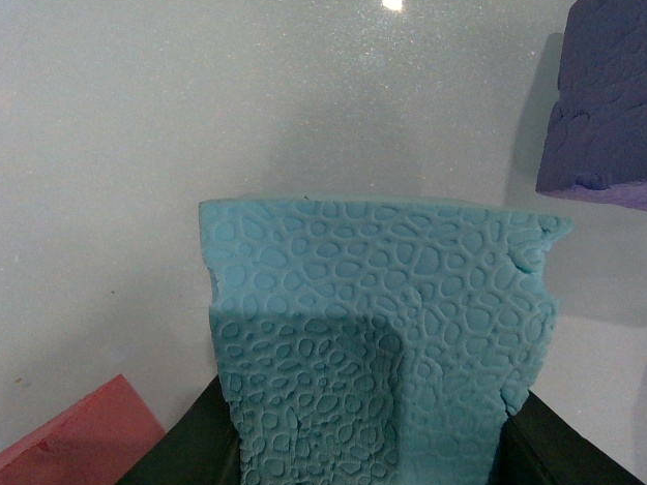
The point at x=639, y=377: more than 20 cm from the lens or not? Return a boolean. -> false
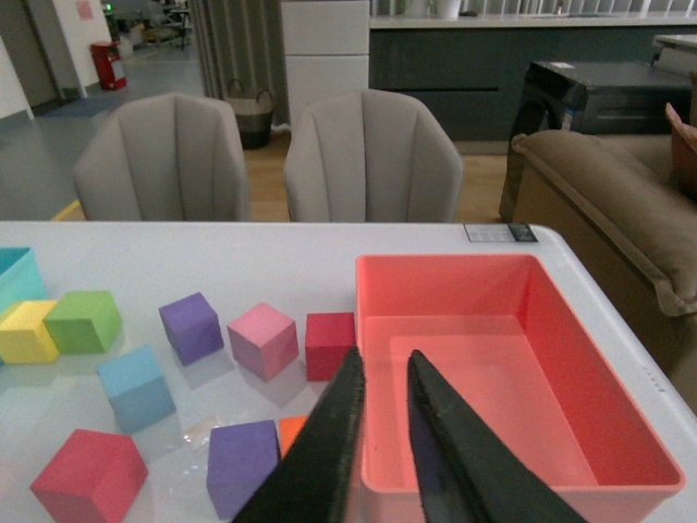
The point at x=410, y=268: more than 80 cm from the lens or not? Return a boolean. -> false
